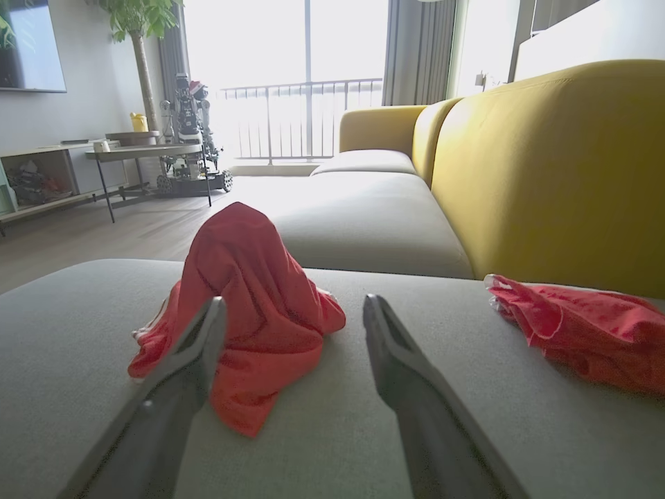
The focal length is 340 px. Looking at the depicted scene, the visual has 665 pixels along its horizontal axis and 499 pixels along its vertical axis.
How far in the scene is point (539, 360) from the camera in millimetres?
342

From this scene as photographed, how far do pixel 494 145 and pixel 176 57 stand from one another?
4169 millimetres

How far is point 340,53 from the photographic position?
151.42 inches

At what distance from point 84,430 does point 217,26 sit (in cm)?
467.2

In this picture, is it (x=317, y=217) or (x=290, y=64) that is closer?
(x=317, y=217)

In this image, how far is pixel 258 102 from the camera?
410.9cm

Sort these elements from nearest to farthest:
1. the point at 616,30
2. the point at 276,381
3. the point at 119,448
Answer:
1. the point at 119,448
2. the point at 276,381
3. the point at 616,30

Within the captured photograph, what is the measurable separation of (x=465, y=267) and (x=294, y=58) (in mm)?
3918

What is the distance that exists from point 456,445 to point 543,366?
32.8 cm

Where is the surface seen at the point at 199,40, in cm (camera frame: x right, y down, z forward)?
(-154.1, -243.0, 397.1)

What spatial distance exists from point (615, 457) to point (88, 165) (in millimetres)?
3065

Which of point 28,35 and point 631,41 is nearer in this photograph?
point 631,41

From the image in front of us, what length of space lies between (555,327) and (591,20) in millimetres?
1210

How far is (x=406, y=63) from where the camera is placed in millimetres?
3605

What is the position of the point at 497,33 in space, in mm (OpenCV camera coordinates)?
(869, -1147, 1996)

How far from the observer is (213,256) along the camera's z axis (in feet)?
0.924

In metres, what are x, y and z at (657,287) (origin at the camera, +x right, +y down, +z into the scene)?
(0.540, 0.064, 0.613)

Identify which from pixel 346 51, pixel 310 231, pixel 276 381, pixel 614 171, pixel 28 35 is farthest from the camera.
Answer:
pixel 346 51

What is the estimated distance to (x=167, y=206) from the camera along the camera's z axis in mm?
2713

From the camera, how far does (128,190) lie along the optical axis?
3.095m

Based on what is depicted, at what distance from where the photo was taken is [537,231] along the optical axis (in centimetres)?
63.3

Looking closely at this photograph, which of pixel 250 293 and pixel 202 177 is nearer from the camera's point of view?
pixel 250 293

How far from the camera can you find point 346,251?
75.9cm
